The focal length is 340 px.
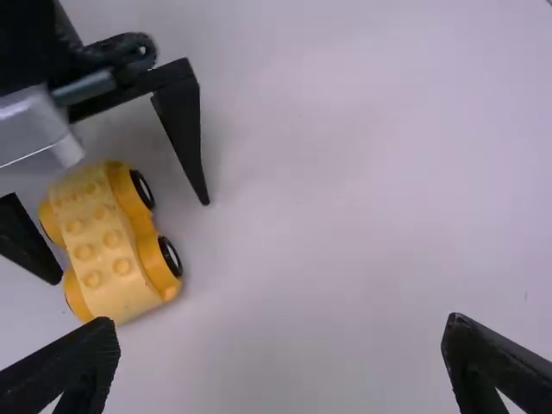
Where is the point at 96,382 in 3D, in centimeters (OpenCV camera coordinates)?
(-4.6, 4.3, 8.4)

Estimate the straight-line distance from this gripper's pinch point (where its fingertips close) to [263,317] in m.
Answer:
0.122

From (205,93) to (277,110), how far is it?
5.5 centimetres

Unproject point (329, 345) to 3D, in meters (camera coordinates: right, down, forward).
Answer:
(0.032, 0.083, 0.209)

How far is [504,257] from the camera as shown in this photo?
22.7 centimetres

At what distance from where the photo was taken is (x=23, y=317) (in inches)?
8.15

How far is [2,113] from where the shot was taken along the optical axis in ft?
0.337

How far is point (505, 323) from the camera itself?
0.706 ft

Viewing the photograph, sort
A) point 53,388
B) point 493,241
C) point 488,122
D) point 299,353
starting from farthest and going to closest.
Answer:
point 488,122
point 493,241
point 299,353
point 53,388

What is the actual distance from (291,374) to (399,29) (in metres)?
0.272

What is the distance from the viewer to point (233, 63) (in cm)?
25.9

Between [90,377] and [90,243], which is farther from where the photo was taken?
[90,243]

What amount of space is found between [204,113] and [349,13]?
0.482 ft

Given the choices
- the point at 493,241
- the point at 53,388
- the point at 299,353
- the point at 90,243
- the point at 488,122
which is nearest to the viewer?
the point at 53,388

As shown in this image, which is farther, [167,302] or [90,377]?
[167,302]

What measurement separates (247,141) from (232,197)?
0.042 meters

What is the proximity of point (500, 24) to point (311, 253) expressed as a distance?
251 mm

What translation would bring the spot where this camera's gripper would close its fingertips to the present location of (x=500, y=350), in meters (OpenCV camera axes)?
(0.046, -0.005, -0.025)

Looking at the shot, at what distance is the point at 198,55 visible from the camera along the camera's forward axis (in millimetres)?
259

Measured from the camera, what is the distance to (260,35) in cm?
26.6

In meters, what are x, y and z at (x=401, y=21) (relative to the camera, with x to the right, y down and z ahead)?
(0.102, -0.156, 0.275)

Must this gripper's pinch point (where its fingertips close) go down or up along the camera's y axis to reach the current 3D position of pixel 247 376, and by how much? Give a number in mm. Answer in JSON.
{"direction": "down", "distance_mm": 65}

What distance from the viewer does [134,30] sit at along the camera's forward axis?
264 mm

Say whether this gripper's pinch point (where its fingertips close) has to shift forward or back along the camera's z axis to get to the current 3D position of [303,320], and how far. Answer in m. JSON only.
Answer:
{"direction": "forward", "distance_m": 0.117}

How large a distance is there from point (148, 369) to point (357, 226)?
159 mm

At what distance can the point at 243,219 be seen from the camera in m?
0.228

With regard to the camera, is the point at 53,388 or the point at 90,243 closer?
the point at 53,388
